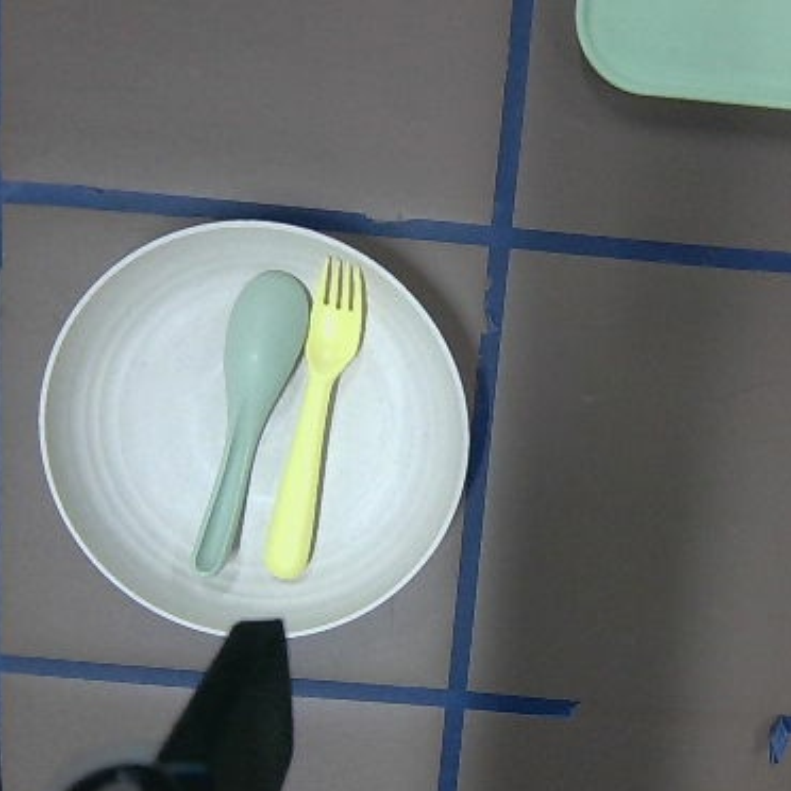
How far forward must the end effector still travel before its fingertips come level with the plate at <132, 428> (centimeters)? Just the number.
32.1
How far do I need to slide sideways to line up with the plate at <132, 428> (centimeters)? Just the number. Positive means right.
-20.5
